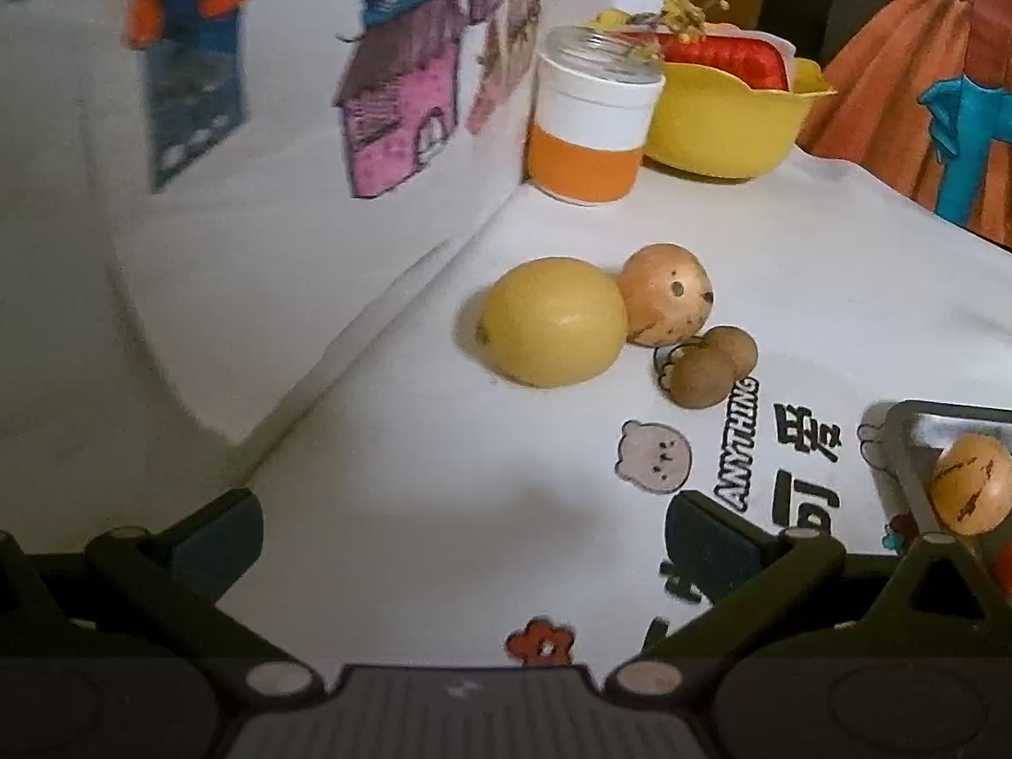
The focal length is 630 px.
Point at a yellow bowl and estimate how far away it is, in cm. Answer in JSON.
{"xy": [715, 126], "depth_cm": 42.1}
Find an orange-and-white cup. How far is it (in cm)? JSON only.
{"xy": [597, 94], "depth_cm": 36.6}
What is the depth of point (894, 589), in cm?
7.2
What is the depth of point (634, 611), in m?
0.198
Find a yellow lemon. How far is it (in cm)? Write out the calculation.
Location: (554, 322)
Edges: (477, 334), (625, 310)
Size in the image = sqrt((625 - 477)**2 + (334 - 310)**2) = 150 px
Actual size ~ 6.3 cm
Depth = focal length * actual size / size in the image = 630 * 6.3 / 150 = 26.5 cm
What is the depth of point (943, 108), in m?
0.646
